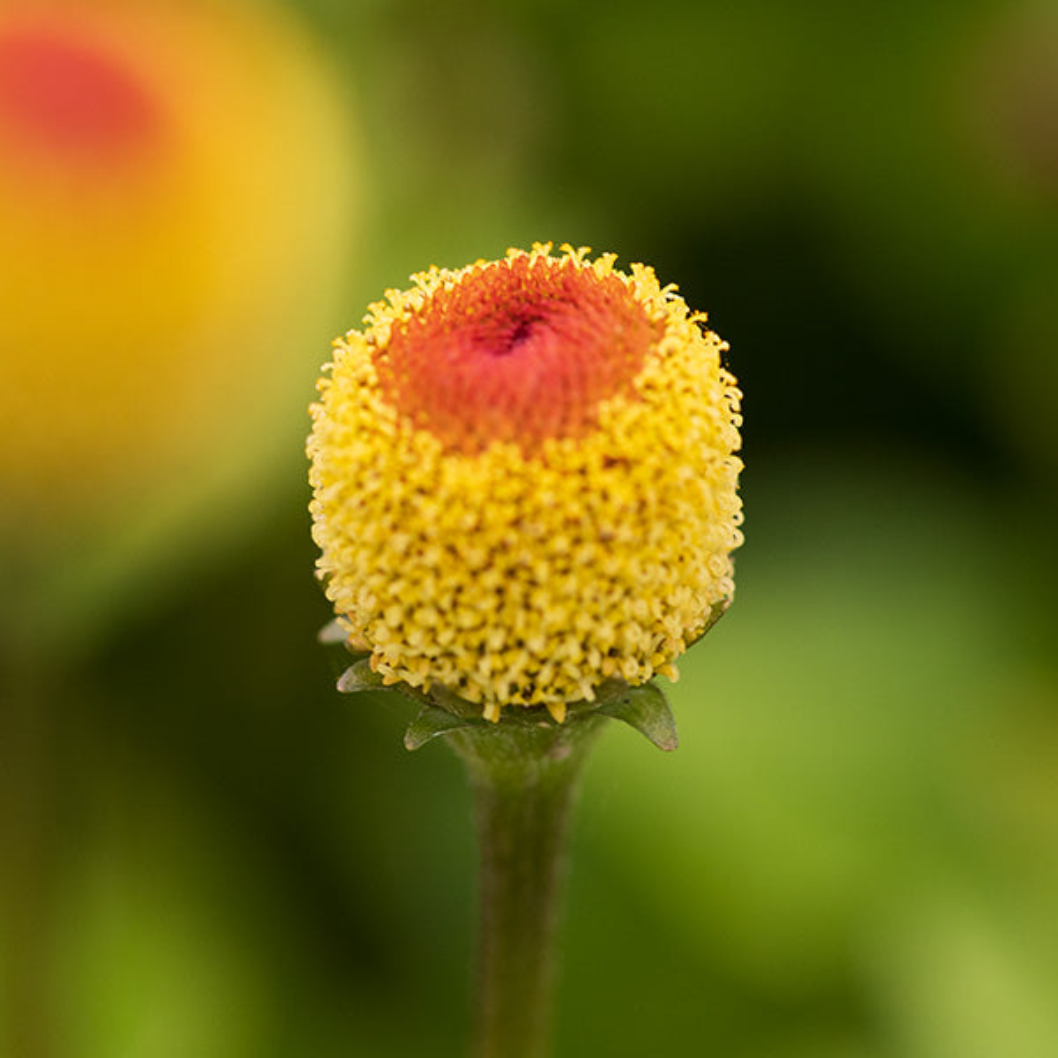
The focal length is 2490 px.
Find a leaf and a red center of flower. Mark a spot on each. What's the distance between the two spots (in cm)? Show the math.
Leaf: at (644, 713), depth ≈ 10.7 cm
Red center of flower: at (517, 355), depth ≈ 10.0 cm
Gap across the image ≈ 1.6 cm
Depth gap = 10.7 - 10.0 = 0.7 cm
Straight-line distance = √(gap across the image² + depth gap²) = √(1.6² + 0.7²) = 1.7 cm
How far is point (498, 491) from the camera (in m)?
0.097
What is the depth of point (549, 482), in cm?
9.7
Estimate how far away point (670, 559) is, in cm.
10.2
